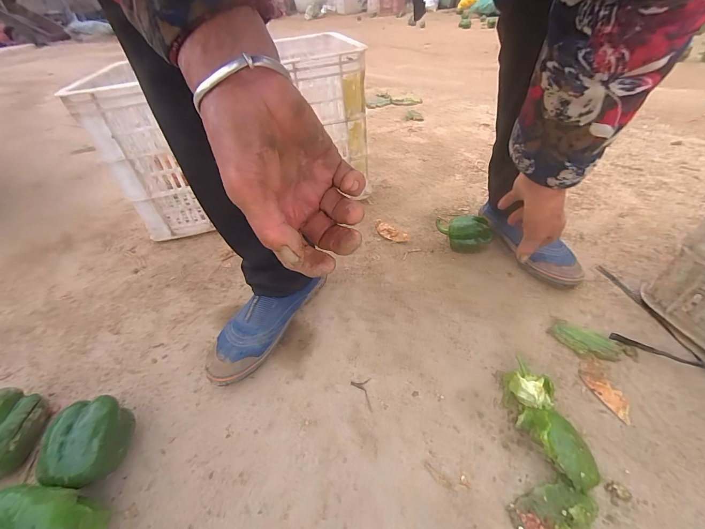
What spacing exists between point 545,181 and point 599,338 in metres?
0.24

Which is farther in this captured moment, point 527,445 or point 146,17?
point 527,445

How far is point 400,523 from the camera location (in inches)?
12.12

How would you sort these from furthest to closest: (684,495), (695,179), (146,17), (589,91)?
(695,179) → (684,495) → (589,91) → (146,17)

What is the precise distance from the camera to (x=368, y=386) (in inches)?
16.10

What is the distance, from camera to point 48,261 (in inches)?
26.10

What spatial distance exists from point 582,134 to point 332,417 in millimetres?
401

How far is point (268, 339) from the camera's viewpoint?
1.425 ft

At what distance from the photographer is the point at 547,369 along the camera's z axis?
0.40 m

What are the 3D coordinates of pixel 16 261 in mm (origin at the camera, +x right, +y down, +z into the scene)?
(-712, -7, 670)

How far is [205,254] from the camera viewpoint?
0.64 m

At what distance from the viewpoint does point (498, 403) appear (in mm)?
380

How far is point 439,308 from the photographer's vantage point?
49.3 cm

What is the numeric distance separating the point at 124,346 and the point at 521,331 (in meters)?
0.60

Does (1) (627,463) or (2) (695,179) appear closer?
(1) (627,463)

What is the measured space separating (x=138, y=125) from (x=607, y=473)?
79.2 centimetres

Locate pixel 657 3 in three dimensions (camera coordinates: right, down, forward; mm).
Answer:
(202, -173, 208)

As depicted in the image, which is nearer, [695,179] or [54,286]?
[54,286]

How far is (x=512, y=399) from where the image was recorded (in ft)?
1.24

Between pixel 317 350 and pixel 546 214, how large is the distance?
0.35m

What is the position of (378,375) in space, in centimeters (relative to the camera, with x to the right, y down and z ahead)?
(3.5, 14.8, 42.1)

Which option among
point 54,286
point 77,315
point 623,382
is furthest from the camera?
point 54,286

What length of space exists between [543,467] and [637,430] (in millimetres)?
120
